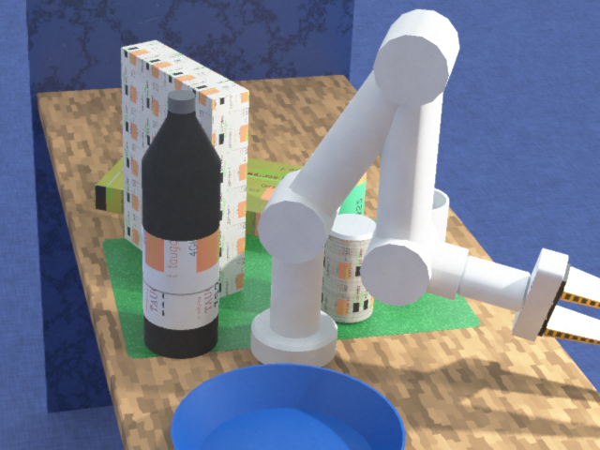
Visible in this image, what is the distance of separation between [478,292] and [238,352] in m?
0.30

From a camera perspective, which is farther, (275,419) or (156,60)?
(156,60)

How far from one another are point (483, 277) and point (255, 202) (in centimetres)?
46.4

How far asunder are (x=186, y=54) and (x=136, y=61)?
63.2cm

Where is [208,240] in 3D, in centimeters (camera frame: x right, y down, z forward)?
(-10.2, 1.7, 150.0)

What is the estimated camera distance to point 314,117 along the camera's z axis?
220.6 centimetres

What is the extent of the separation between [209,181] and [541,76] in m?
2.94

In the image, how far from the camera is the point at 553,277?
1.41m

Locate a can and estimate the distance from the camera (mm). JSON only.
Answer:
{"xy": [345, 270], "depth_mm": 1601}

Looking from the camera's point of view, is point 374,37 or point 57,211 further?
point 374,37

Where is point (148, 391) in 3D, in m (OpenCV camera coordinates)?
(-0.169, 0.185, 1.496)

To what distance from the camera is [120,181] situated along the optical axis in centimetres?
187.6

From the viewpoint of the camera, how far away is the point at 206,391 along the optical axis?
143.5 centimetres

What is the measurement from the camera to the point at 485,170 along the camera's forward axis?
3604mm

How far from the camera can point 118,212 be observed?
187.3cm

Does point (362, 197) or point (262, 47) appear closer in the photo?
point (362, 197)

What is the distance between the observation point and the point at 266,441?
1.42m

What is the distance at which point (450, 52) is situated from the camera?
136.0cm
